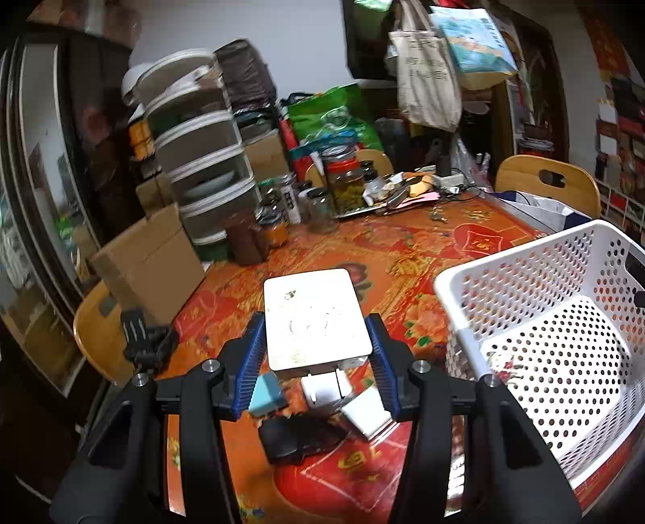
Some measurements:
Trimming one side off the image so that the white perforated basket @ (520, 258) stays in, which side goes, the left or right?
left

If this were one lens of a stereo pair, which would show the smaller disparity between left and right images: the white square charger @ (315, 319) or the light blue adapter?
the light blue adapter

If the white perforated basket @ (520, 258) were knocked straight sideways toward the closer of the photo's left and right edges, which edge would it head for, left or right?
right

